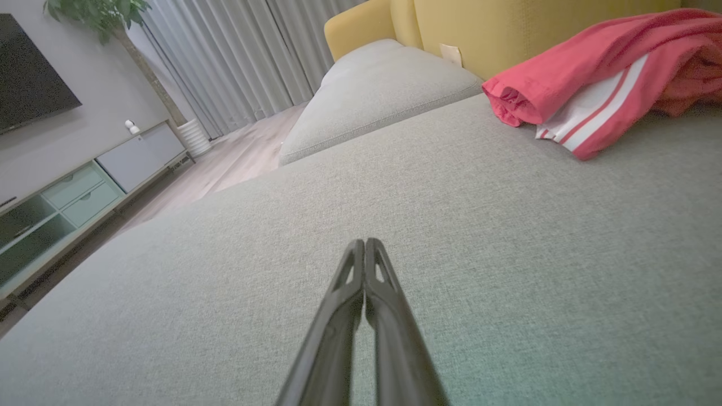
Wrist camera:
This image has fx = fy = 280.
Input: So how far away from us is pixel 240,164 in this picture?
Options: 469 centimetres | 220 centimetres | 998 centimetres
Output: 220 centimetres
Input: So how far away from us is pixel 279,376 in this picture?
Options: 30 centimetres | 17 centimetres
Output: 17 centimetres
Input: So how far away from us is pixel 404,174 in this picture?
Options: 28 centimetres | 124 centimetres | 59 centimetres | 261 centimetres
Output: 28 centimetres
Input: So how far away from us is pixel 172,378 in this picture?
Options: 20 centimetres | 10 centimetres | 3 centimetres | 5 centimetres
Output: 20 centimetres
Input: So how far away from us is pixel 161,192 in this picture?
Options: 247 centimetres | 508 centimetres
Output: 247 centimetres
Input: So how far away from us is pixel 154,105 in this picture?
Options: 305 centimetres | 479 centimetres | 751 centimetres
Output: 305 centimetres
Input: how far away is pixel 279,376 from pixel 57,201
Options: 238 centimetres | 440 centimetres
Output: 238 centimetres
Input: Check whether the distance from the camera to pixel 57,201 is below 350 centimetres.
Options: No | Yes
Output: Yes
